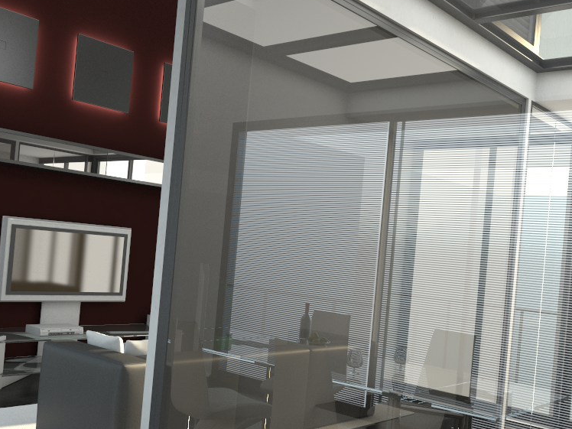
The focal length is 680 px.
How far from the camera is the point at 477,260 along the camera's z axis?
1755 millimetres

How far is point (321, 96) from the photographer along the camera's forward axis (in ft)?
7.09

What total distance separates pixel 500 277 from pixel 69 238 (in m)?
5.82

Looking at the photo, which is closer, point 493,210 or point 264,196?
point 493,210

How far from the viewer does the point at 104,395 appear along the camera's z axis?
3.99m

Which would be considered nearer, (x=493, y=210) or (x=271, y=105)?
(x=493, y=210)

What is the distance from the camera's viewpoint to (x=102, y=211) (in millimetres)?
7354

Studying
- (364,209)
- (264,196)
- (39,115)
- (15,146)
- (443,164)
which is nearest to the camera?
(443,164)

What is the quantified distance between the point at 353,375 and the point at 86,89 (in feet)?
19.3

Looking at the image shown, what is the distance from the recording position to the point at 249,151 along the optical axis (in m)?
2.35

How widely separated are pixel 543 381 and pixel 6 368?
550 centimetres

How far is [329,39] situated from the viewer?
2.16 metres

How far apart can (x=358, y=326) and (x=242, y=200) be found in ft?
2.11

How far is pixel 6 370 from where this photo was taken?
5.94 meters

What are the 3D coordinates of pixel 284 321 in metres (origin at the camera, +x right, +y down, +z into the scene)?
(-0.01, 0.35, 2.17)

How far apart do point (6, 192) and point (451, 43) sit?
222 inches

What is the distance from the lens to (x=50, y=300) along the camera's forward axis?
6718mm

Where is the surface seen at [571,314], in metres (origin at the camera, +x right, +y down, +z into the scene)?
(0.67, 0.24, 1.58)

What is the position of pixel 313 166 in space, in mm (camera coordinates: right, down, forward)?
(86, -152, 2157)

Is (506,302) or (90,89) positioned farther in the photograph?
(90,89)

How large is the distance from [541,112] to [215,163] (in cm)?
119

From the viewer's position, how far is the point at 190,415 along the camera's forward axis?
2.43 meters

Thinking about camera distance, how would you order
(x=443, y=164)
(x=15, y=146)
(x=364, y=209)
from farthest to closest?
1. (x=15, y=146)
2. (x=364, y=209)
3. (x=443, y=164)
